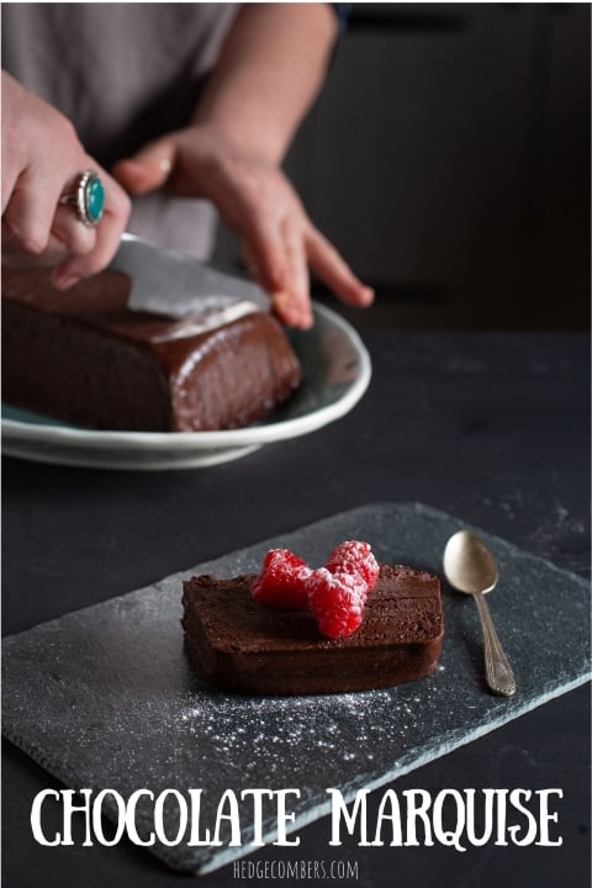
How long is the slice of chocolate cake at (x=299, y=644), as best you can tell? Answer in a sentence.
I'd put the slice of chocolate cake at (x=299, y=644) at 3.7 inches.

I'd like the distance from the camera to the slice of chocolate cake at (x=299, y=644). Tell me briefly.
Somewhere near 27.2 inches.

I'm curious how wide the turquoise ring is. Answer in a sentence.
I'd put it at 0.7 inches.

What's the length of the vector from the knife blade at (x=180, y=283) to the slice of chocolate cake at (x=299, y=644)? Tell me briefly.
Roughly 11.9 inches in a straight line.

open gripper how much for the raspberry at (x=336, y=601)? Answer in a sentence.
My estimate is 0.8 inches.

